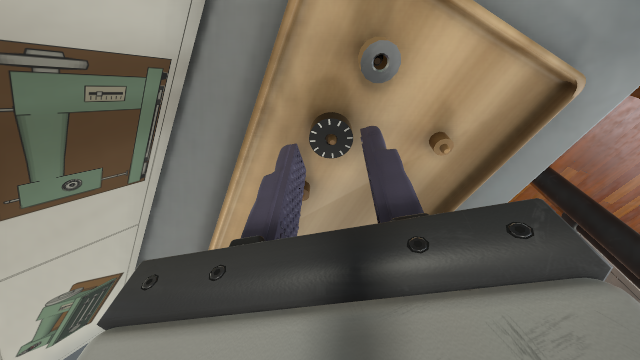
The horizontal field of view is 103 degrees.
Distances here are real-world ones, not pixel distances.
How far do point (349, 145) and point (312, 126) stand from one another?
0.084 ft

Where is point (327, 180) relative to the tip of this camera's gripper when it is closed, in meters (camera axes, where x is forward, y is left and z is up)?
(0.038, 0.001, -0.018)

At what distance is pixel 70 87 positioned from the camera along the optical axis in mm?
109

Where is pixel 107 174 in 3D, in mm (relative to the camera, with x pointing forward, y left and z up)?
(155, 129, 3)

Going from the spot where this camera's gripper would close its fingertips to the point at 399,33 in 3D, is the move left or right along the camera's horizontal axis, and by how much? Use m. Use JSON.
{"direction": "right", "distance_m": 0.034}

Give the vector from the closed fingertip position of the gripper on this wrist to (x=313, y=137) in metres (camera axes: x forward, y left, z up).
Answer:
(0.004, 0.011, 0.008)

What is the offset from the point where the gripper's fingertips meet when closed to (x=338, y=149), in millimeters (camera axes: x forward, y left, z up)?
(9, -5, 2)

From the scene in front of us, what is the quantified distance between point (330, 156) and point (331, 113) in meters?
0.027

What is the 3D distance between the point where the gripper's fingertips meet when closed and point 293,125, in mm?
32

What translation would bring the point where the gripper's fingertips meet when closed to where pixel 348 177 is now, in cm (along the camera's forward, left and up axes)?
(3.5, -1.4, -1.6)

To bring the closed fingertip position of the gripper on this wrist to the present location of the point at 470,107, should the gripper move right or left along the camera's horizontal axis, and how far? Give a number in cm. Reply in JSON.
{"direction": "right", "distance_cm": 8.4}

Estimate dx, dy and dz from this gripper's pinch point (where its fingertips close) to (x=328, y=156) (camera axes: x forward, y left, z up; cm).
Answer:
(1.2, 0.1, -0.3)

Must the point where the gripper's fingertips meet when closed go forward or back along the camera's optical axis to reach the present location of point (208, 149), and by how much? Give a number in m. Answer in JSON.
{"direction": "forward", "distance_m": 0.031}

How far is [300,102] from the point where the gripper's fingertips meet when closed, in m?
0.035

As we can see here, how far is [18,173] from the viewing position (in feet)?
0.383

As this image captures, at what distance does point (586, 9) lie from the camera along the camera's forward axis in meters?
0.128

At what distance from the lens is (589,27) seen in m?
0.133

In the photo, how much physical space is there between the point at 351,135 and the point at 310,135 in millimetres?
25

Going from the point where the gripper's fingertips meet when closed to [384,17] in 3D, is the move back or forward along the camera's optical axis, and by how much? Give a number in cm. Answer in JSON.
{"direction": "back", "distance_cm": 2.3}

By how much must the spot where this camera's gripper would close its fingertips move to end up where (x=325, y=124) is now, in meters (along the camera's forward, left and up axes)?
(-0.001, 0.004, 0.015)
